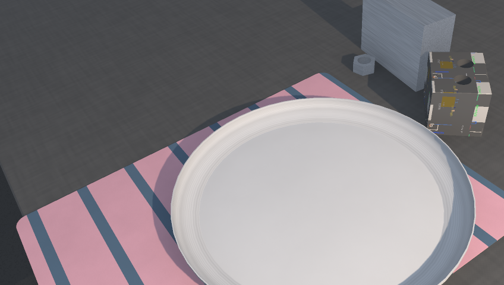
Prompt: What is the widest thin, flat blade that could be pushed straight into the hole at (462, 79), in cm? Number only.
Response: 1.7

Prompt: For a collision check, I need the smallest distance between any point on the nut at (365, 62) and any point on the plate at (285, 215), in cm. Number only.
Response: 7.9

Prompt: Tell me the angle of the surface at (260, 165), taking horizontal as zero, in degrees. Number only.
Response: 0

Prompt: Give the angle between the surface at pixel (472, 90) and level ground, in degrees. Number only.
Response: 2

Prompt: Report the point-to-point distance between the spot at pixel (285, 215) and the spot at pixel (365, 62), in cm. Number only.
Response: 26.8

